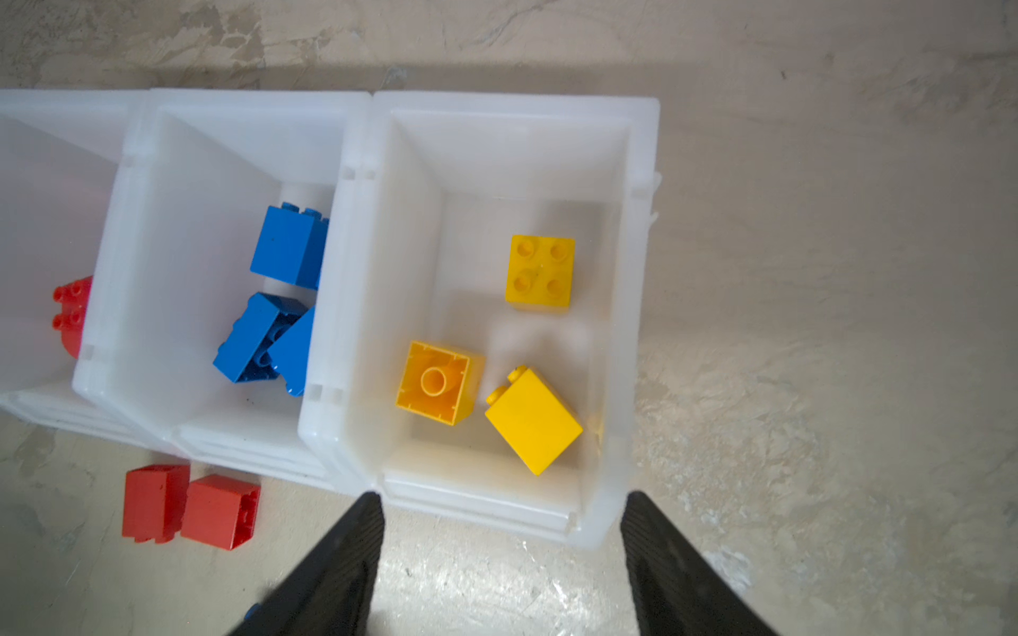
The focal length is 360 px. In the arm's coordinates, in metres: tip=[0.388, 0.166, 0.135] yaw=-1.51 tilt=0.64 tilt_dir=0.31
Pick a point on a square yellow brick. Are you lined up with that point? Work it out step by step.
Square yellow brick: pixel (528, 414)
Where the gripper would land, going straight down: (529, 449)
Offset right in the picture: about -0.001 m
Offset up in the picture: about 0.016 m
Picture right, in the arm's axes = (cos(yaw), sin(yaw)) = (cos(-1.51), sin(-1.51)) = (0.061, -0.998)
Picture up, in the arm's axes = (-sin(yaw), cos(yaw)) = (0.998, 0.061)
Move = offset right * picture right + offset up * picture up = -0.001 * (0.061, -0.998) + 0.016 * (0.998, 0.061) = (0.016, 0.002) m
Goal = tip + move = (0.388, 0.166) + (0.016, 0.002) = (0.404, 0.168) m
Length of the move = sqrt(0.016^2 + 0.002^2) = 0.016 m
Lined up (within 0.02 m)? 0.016 < 0.02, so yes
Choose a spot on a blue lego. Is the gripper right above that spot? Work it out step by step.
Blue lego: pixel (291, 239)
Where the gripper would land, going straight down: (529, 449)
Offset right in the picture: about -0.137 m
Offset up in the picture: about 0.106 m
Picture right, in the arm's axes = (cos(yaw), sin(yaw)) = (cos(-1.51), sin(-1.51)) = (0.061, -0.998)
Picture up, in the arm's axes = (-sin(yaw), cos(yaw)) = (0.998, 0.061)
Move = offset right * picture right + offset up * picture up = -0.137 * (0.061, -0.998) + 0.106 * (0.998, 0.061) = (0.097, 0.143) m
Goal = tip + move = (0.388, 0.166) + (0.097, 0.143) = (0.485, 0.309) m
Length of the move = sqrt(0.097^2 + 0.143^2) = 0.173 m
Lined up (within 0.02 m)? 0.173 >= 0.02, so no
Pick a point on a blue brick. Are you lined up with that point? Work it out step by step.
Blue brick: pixel (288, 354)
Where the gripper would land, going straight down: (529, 449)
Offset right in the picture: about -0.136 m
Offset up in the picture: about 0.044 m
Picture right, in the arm's axes = (cos(yaw), sin(yaw)) = (cos(-1.51), sin(-1.51)) = (0.061, -0.998)
Picture up, in the arm's axes = (-sin(yaw), cos(yaw)) = (0.998, 0.061)
Move = offset right * picture right + offset up * picture up = -0.136 * (0.061, -0.998) + 0.044 * (0.998, 0.061) = (0.036, 0.138) m
Goal = tip + move = (0.388, 0.166) + (0.036, 0.138) = (0.424, 0.304) m
Length of the move = sqrt(0.036^2 + 0.138^2) = 0.143 m
Lined up (within 0.02 m)? 0.143 >= 0.02, so no
